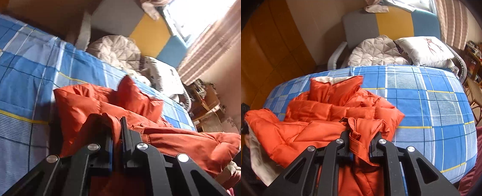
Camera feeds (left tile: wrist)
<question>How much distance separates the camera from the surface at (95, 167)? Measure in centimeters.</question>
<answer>6.6 centimeters</answer>
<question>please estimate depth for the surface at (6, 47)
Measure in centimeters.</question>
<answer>22.4 centimeters</answer>
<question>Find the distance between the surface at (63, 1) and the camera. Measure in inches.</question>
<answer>36.0 inches</answer>
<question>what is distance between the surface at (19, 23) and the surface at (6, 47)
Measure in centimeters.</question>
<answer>13.9 centimeters</answer>
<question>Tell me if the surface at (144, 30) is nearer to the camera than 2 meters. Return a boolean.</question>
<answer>true</answer>
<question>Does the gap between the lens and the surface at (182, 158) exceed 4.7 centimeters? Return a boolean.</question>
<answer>true</answer>
